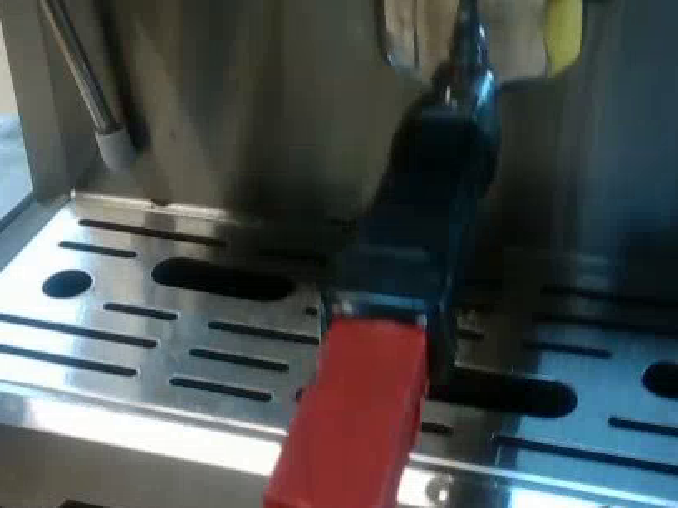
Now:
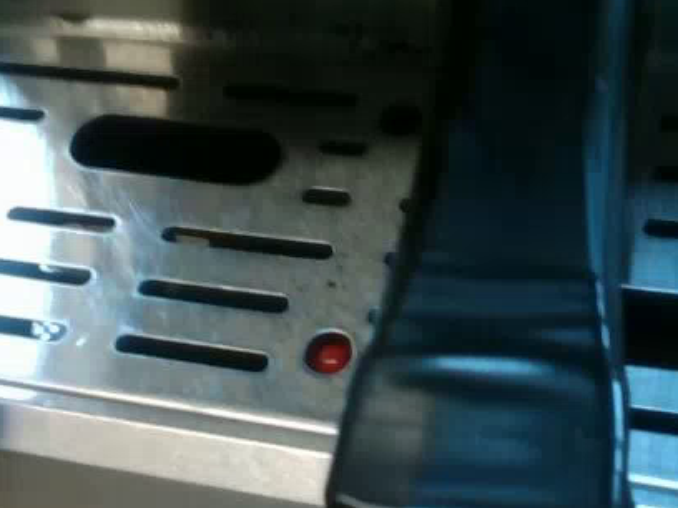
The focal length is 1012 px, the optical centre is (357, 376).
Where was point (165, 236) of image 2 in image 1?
[210, 325]
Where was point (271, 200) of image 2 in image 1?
[284, 310]
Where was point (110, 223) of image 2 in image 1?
[174, 316]
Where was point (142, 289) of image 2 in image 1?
[190, 353]
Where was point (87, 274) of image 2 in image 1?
[154, 342]
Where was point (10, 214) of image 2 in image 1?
[105, 306]
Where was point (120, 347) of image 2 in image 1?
[172, 383]
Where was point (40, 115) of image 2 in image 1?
[133, 254]
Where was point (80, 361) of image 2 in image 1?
[143, 389]
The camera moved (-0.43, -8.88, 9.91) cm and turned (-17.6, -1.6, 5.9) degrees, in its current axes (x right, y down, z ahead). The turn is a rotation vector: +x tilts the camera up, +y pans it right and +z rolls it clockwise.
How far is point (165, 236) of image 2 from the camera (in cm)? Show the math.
In image 1: (210, 325)
Lens distortion: small
Without the rotation = (210, 325) rotated by (17.6, 1.6, -5.9) degrees = (209, 15)
Disparity in y = 15 - 236 = -221 px
Pixels from centre = 15 - 376 = -361 px
Depth = (focal length · move down - pixels from centre · move ahead) / disparity = (1012 · (-8.88) - (-361) · 9.91) / (-221) = (-8986.56 - (-3577.51)) / (-221) = -5409.05 / (-221) = 24.5 cm
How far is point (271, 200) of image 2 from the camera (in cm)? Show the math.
In image 1: (284, 310)
Lens distortion: small
Without the rotation = (284, 310) rotated by (17.6, 1.6, -5.9) degrees = (285, -11)
Disparity in y = -11 - 200 = -211 px
Pixels from centre = -11 - 376 = -387 px
Depth = (focal length · move down - pixels from centre · move ahead) / disparity = (1012 · (-8.88) - (-387) · 9.91) / (-211) = (-8986.56 - (-3835.17)) / (-211) = -5151.39 / (-211) = 24.4 cm
